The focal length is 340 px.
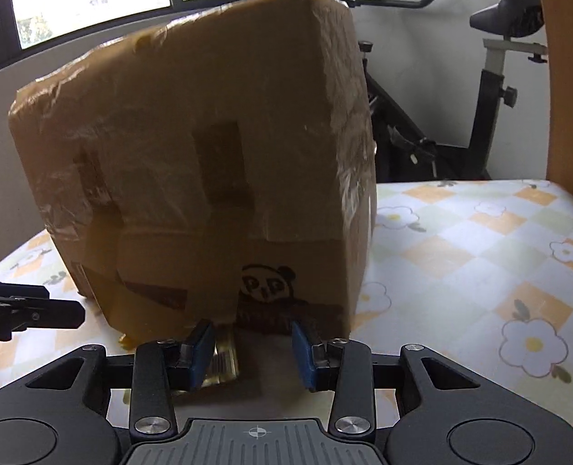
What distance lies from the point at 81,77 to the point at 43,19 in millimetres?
1357

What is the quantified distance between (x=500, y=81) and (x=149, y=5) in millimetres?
1350

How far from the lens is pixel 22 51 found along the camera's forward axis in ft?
2.969

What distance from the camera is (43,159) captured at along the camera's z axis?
0.235 meters

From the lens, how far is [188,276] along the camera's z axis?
24.7cm

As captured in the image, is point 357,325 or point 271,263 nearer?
point 271,263

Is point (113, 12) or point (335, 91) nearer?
point (335, 91)

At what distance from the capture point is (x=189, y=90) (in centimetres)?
17.0

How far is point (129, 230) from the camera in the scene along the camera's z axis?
0.236m

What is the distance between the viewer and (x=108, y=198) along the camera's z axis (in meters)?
0.229

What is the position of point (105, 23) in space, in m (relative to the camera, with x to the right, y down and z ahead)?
(-0.710, -0.875, 1.062)

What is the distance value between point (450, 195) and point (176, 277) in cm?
36.2

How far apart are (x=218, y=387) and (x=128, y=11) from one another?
59.53 inches

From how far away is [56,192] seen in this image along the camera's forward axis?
0.250 metres

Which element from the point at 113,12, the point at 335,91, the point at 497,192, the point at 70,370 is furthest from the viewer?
the point at 113,12

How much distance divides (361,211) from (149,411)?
0.220m

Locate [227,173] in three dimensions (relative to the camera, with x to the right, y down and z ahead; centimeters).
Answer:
(-3.3, -3.4, 19.2)

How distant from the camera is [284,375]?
219 mm

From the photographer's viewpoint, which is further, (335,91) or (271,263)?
(271,263)

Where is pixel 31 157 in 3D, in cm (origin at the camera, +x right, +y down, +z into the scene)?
(-22.9, -7.2, 24.1)

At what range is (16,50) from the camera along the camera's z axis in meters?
0.887

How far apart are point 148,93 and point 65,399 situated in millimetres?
172

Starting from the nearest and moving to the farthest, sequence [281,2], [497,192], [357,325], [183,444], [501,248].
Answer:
[183,444]
[281,2]
[357,325]
[501,248]
[497,192]
